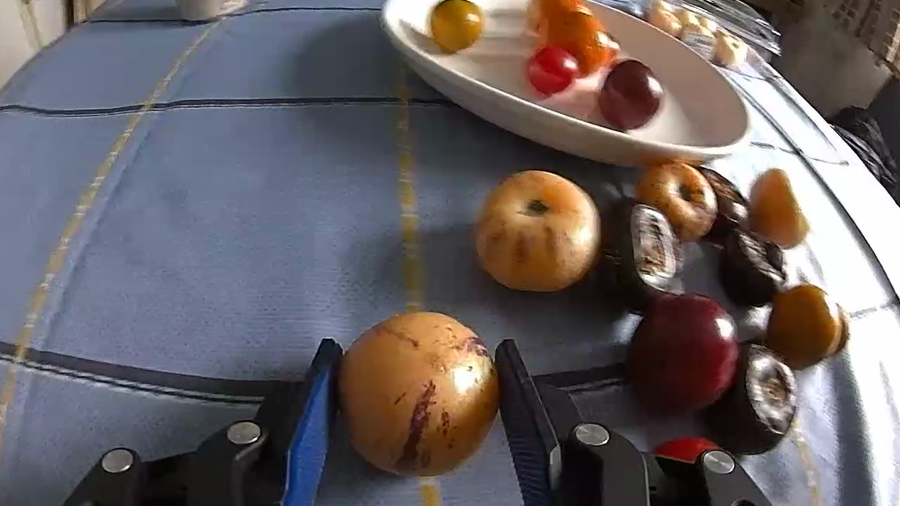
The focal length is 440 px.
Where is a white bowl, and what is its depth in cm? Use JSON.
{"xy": [700, 122], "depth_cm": 25.0}
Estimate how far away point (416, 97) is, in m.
0.24
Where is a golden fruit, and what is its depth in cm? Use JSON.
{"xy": [419, 399], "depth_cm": 9.5}
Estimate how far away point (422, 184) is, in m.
0.19
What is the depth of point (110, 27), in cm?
30.4
